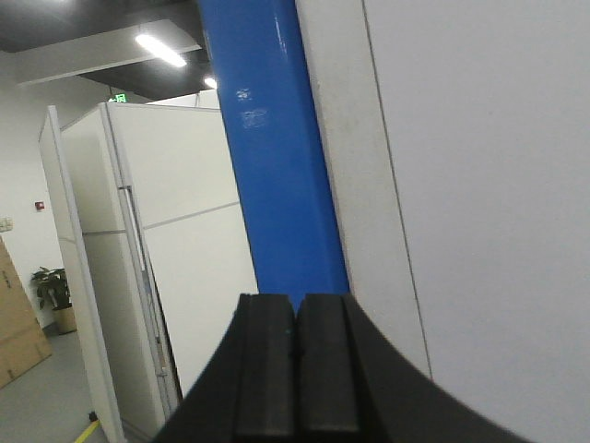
Find the real distance, not the image one, between pixel (560, 300) and pixel (339, 301). Measure in meters.
0.24 m
Please compute the straight-line distance between pixel (269, 223) and pixel (513, 84). Measure in meters.
Around 0.16 m, point to point.
What's the distance between pixel (466, 295) and pixel (398, 190) in meters?
roughly 0.08 m
Is it the case that pixel (339, 301) is closer to the camera than pixel (466, 295)? Answer yes or no.
yes
distance from camera to pixel (269, 223) in meters?
It's about 0.29 m away.
please estimate depth for pixel (560, 300)
Measure in meters.
0.29 m.
Camera-to-pixel (398, 190) range in meters?
Depth: 0.26 m.
How far off is pixel (513, 84) from whoever took this picture in meters?
Estimated at 0.25 m.
